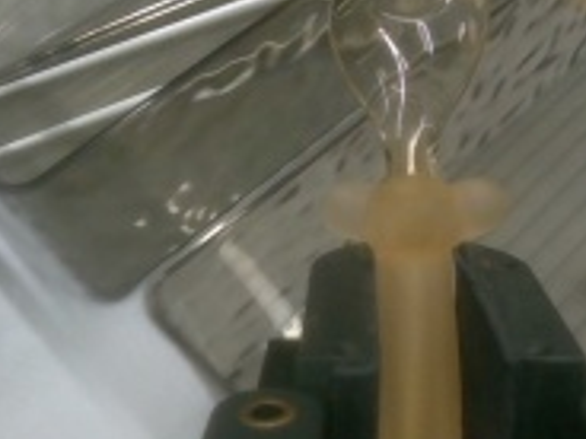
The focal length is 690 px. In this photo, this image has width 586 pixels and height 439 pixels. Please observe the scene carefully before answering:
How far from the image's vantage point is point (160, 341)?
0.859ft

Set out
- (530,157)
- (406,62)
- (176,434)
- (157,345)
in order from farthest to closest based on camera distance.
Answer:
(530,157) → (157,345) → (176,434) → (406,62)

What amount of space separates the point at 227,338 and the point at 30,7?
0.655 ft

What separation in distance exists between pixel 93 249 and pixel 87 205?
0.022m

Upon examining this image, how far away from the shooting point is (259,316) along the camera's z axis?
261 millimetres

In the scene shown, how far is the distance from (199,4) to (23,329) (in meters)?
0.187

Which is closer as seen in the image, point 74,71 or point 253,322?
point 253,322

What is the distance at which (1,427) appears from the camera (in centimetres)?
25.1

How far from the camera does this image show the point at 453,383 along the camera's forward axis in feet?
0.276

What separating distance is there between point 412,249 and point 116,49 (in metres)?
0.299

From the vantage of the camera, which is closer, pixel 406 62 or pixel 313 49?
pixel 406 62

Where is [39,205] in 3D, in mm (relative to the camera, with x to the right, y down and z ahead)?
(-77, -4, 220)

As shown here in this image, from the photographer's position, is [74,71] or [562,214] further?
[74,71]

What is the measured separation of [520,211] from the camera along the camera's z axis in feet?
0.894

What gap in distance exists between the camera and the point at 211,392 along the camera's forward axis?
24.8 centimetres

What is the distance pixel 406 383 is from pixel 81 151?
0.524ft

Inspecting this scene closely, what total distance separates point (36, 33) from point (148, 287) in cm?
16.1

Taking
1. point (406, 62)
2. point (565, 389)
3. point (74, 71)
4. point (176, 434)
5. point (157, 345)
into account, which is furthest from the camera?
point (74, 71)

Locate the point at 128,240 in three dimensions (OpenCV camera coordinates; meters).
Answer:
(-0.058, 0.008, 0.256)

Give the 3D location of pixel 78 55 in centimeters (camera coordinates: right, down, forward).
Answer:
(-10.4, -8.0, 35.4)

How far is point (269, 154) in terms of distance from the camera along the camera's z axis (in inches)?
11.15

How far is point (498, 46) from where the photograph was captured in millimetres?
250

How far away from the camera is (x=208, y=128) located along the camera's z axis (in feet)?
0.819
